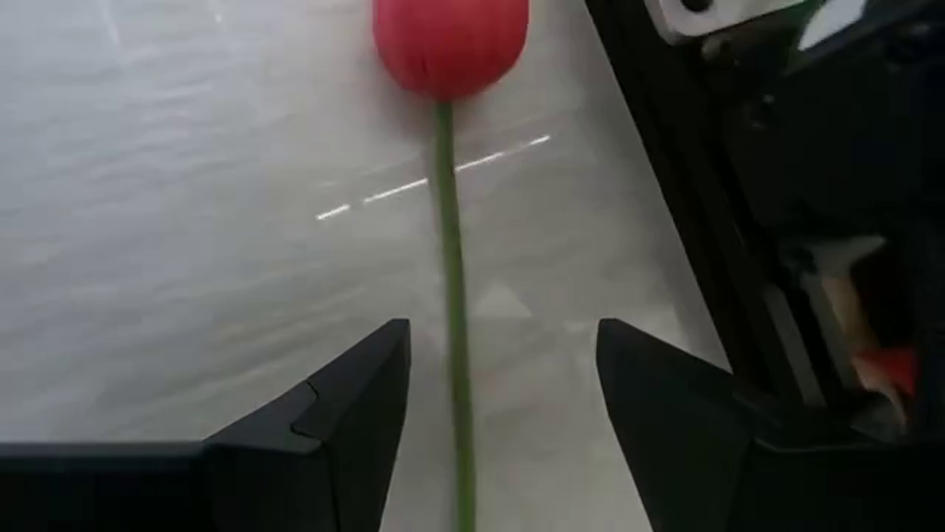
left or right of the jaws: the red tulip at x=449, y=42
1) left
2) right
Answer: 1
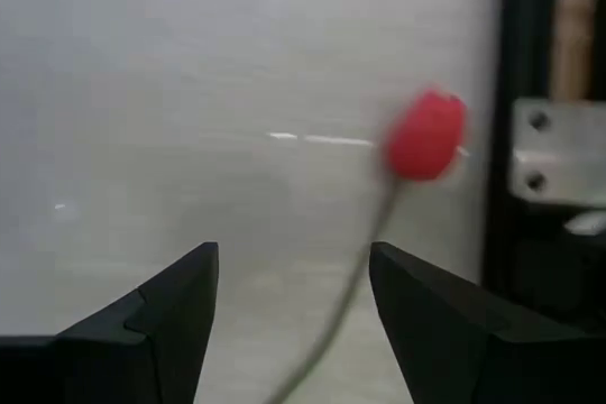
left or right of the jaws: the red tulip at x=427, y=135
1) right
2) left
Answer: 1
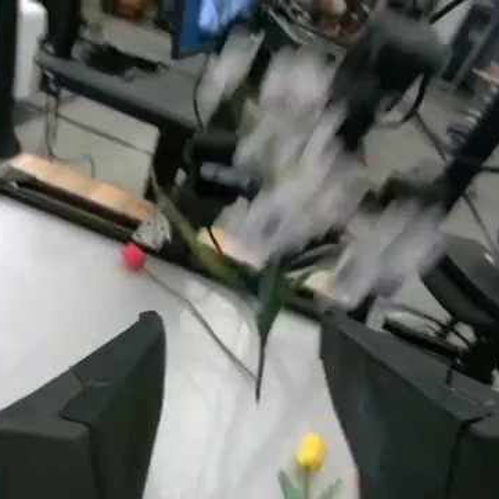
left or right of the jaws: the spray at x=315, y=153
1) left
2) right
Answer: 2
